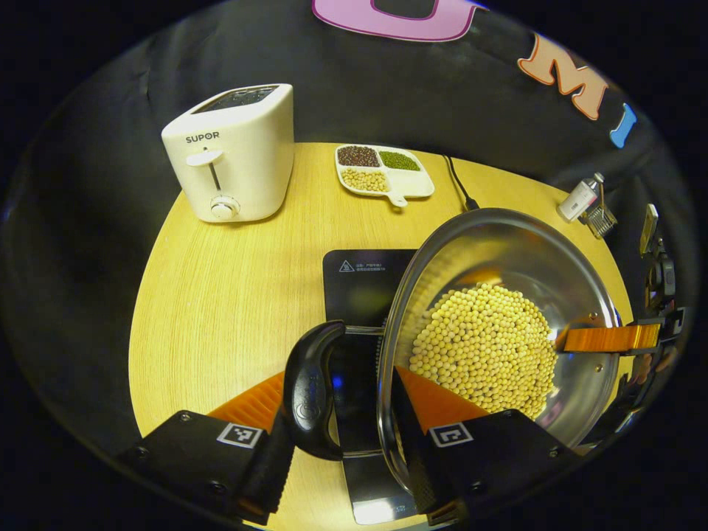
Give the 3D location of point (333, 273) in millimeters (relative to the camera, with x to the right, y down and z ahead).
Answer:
(-19, 8, 215)

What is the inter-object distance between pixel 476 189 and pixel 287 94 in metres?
0.41

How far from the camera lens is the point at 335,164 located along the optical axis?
38.3 cm

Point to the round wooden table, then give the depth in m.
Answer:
[220, 295], 0.228 m

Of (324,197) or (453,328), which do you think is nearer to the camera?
(453,328)

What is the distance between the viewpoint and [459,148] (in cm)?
47.5

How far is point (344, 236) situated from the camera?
11.70 inches

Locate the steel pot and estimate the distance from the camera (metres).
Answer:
(523, 258), 0.201 metres

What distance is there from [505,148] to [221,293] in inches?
27.85

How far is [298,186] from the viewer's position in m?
0.34

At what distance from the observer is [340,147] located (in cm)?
39.4

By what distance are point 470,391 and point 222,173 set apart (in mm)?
346

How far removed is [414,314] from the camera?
0.19 meters

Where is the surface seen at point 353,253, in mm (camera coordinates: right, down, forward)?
(0, -13, 229)

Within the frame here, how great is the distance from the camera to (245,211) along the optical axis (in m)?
0.27

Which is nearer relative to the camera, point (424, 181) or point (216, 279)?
point (216, 279)

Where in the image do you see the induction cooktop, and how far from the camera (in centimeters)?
(357,285), 21.2 centimeters

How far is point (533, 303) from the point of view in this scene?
0.683ft

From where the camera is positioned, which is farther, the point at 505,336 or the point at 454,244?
the point at 505,336

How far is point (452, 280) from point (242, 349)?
216mm
